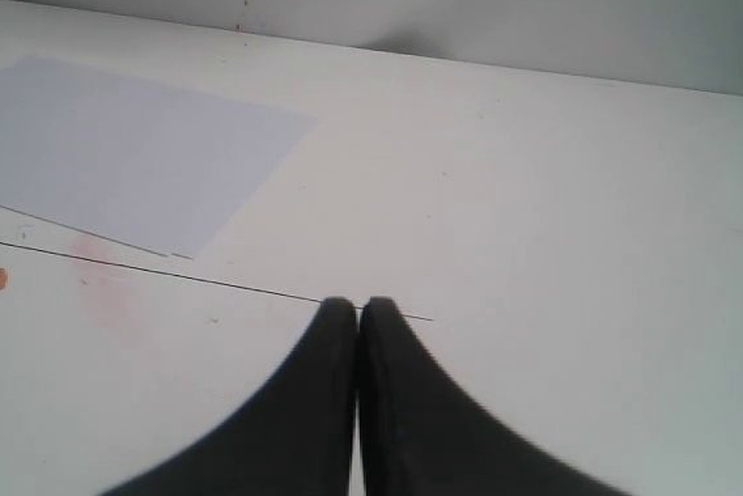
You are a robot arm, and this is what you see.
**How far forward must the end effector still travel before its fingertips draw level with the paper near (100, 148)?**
38.6 centimeters

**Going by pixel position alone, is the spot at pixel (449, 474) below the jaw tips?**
yes

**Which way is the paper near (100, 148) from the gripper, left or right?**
left

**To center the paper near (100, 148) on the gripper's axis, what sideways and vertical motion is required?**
19.0 centimeters left and 6.6 centimeters down

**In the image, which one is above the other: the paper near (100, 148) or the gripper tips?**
the paper near (100, 148)

